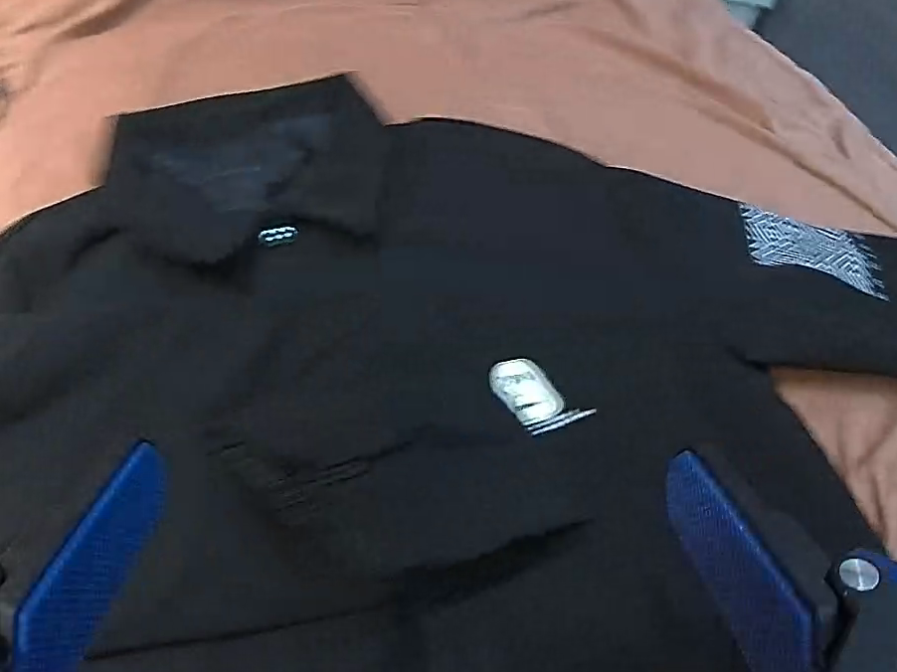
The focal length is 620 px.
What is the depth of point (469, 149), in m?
0.413
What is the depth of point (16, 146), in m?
0.380
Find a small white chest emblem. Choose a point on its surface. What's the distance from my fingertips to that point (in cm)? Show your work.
Where the fingertips would meet: pixel (408, 431), depth ≈ 13.1 cm
Small white chest emblem: pixel (525, 393), depth ≈ 30.6 cm
Forward = object depth − fingertip depth = 30.6 − 13.1 = 17.5 cm
Right of the fingertips ≈ 5.9 cm
Down from the fingertips ≈ 2.7 cm
Distance = √(forward² + right² + down²) = √(17.5² + 5.9² + 2.7²) = 18.7 cm
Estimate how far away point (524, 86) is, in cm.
51.2
